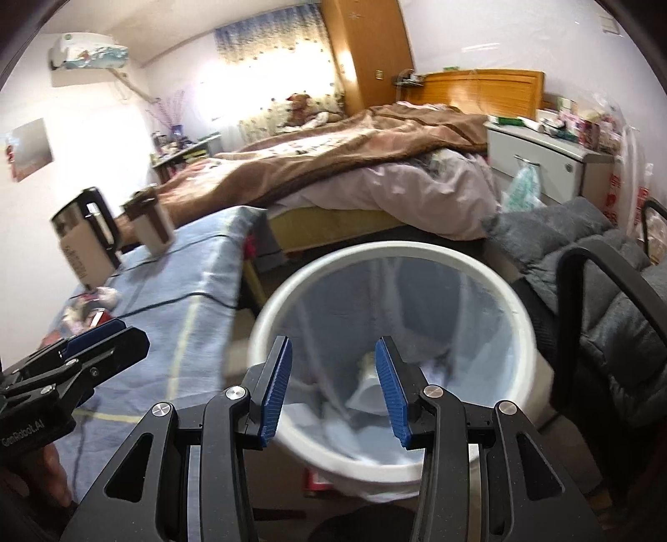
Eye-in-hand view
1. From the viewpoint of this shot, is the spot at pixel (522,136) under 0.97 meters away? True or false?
True
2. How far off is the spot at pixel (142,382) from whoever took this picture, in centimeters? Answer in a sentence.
From the lens, the spot at pixel (142,382) is about 19.5 centimeters away.
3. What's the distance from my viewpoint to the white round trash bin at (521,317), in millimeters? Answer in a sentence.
In camera coordinates, the white round trash bin at (521,317) has a depth of 175 millimeters.
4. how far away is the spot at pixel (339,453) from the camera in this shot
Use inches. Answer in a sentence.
The spot at pixel (339,453) lies at roughly 5.5 inches from the camera.
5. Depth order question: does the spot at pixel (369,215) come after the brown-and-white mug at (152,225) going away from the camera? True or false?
True
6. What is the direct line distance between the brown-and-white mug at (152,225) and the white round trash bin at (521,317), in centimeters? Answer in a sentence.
The 3D distance between the brown-and-white mug at (152,225) and the white round trash bin at (521,317) comes to 55.3 centimeters.
